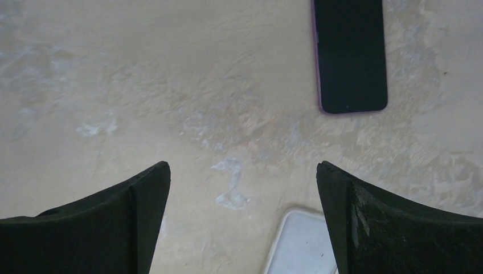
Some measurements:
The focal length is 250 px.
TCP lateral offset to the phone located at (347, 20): Right 4.2 inches
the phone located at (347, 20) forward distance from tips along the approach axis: 6.8 inches
